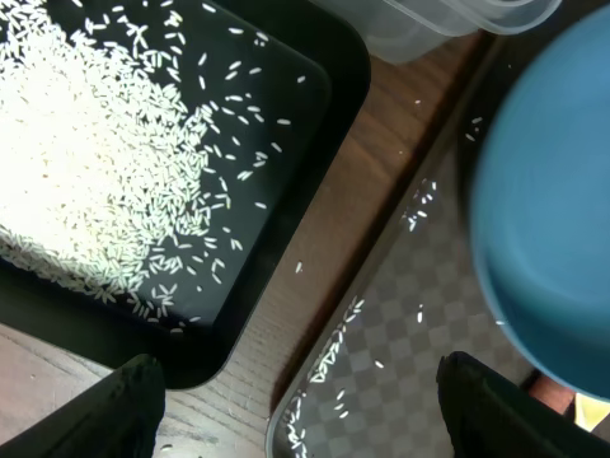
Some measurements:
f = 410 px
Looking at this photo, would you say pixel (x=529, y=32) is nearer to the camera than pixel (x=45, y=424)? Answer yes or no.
no

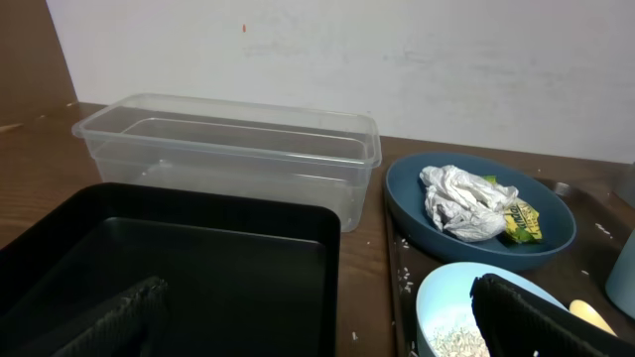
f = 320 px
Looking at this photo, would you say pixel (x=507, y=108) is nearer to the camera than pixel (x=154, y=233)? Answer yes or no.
no

